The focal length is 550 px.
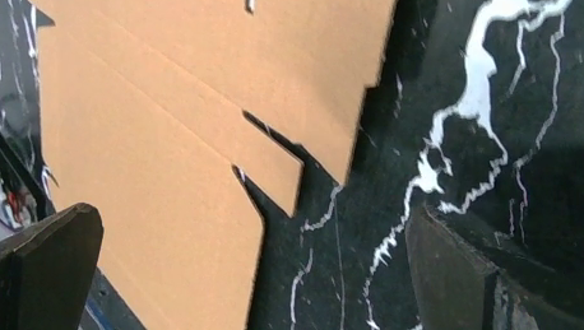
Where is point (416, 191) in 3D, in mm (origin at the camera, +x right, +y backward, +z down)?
(39, -174, 8)

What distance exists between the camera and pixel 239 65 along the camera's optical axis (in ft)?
0.718

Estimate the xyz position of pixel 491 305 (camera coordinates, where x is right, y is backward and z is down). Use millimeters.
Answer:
(34, -94, 24)

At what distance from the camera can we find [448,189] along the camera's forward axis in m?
0.165

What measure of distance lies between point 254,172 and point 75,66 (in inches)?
7.08

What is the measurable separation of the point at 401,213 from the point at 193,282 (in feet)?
0.515

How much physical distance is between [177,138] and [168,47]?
1.78 inches

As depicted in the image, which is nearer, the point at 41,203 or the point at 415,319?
the point at 415,319

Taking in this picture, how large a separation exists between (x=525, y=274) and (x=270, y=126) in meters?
0.138

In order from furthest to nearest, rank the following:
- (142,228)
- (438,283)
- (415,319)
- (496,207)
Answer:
(142,228), (415,319), (496,207), (438,283)

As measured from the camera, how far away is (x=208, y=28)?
22.8 centimetres

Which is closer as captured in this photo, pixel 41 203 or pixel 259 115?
pixel 259 115

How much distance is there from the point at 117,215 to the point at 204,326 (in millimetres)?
102

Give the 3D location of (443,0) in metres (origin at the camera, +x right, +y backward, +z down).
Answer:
(0.040, -0.148, -0.044)

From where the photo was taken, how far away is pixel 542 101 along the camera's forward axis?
0.136 meters

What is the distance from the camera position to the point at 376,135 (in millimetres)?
180

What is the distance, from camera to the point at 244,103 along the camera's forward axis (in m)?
0.224

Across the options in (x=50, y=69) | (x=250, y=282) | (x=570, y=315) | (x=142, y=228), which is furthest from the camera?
(x=50, y=69)

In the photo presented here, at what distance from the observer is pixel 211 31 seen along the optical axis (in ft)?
0.742

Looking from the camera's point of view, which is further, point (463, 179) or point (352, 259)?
point (352, 259)

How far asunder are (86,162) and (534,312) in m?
0.345

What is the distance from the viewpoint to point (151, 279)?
0.346 meters

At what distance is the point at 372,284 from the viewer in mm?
201
